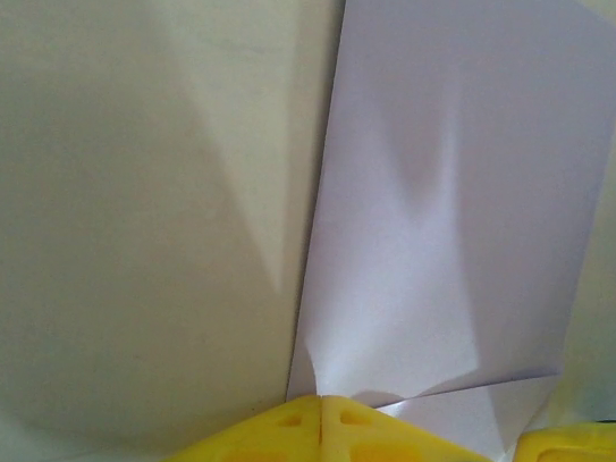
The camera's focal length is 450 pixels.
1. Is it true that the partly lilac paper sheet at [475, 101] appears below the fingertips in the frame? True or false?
False.
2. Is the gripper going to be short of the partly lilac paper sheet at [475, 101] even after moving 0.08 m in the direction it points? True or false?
False.
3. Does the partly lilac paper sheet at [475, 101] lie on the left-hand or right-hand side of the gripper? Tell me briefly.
Right, no doubt.
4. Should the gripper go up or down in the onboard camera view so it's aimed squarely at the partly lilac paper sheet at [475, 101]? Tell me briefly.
Should be up.
